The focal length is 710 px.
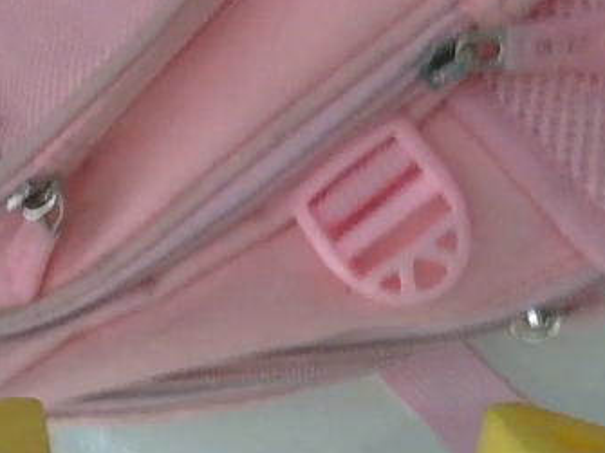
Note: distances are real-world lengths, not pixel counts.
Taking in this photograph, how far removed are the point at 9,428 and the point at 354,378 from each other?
0.150m

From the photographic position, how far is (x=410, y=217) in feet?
0.523

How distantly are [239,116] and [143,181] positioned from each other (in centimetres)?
2.8

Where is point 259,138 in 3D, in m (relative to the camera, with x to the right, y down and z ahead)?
(-0.010, -0.019, 0.155)

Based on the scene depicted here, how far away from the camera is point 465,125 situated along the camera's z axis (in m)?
0.159

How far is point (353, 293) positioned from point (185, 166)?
1.86 inches

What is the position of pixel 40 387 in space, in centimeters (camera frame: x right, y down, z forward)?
(-6.8, 4.2, 18.3)

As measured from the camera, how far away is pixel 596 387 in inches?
8.00

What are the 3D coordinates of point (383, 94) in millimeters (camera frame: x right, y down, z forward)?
(17, -29, 153)

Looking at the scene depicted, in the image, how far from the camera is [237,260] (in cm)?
17.0

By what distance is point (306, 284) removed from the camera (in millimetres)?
167

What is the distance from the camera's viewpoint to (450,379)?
0.213 metres

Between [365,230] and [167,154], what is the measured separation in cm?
4.8

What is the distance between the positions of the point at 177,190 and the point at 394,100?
0.052 metres

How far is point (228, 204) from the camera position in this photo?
160 mm

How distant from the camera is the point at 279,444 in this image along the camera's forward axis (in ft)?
0.754

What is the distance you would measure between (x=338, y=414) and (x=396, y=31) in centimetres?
12.5

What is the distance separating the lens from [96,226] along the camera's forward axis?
0.167 meters
